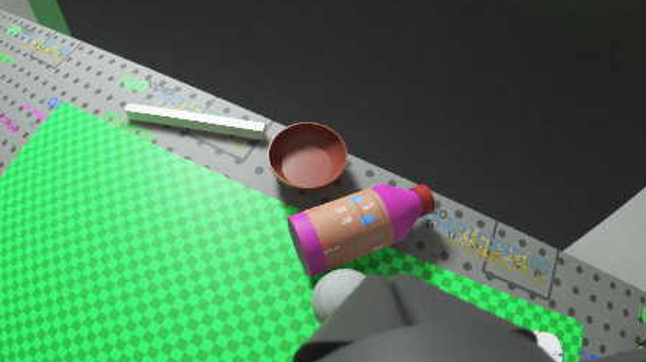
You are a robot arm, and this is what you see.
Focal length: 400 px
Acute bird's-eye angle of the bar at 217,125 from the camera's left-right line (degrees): 10 deg
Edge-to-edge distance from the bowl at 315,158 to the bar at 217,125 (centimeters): 2 cm
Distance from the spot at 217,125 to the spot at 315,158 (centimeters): 12 cm
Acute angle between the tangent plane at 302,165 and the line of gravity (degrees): 90 deg
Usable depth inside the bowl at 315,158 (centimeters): 2 cm
